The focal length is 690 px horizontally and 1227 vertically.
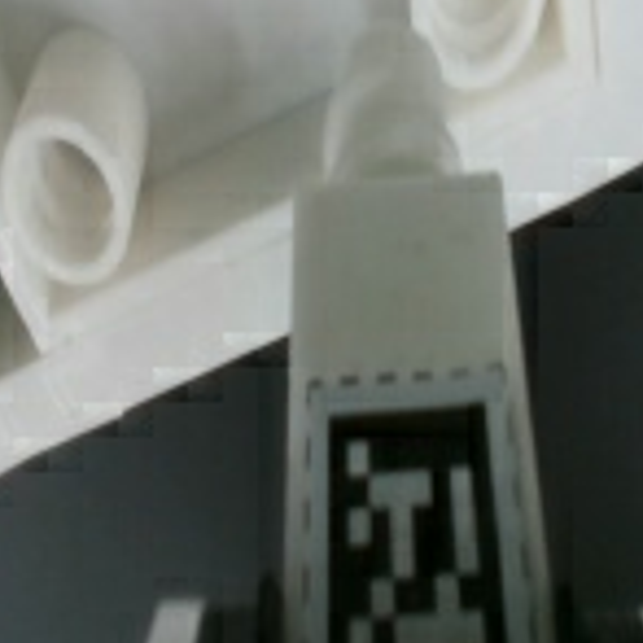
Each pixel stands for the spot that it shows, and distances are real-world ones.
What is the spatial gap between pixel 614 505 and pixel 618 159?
0.131m

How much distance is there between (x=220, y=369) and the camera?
0.257 m

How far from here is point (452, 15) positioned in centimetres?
17.9

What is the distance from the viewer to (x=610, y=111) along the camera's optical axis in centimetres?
17.5

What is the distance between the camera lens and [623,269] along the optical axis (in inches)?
9.20

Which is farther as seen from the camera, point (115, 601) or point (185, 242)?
point (115, 601)

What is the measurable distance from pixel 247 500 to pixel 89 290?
0.331 feet

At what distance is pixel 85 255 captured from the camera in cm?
20.1

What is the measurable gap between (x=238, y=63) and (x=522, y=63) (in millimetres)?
81

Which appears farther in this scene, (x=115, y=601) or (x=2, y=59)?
(x=115, y=601)

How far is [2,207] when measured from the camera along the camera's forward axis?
198 mm

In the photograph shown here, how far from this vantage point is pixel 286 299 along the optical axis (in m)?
0.203

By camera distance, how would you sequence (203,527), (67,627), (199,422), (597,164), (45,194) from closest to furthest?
(597,164) < (45,194) < (199,422) < (203,527) < (67,627)

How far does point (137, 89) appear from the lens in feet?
0.663

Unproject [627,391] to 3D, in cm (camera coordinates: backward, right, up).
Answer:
(-25.8, 11.7, -1.5)

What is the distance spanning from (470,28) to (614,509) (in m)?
0.163

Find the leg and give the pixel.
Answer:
(408, 430)

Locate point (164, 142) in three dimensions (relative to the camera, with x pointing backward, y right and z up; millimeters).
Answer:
(-212, -48, 31)
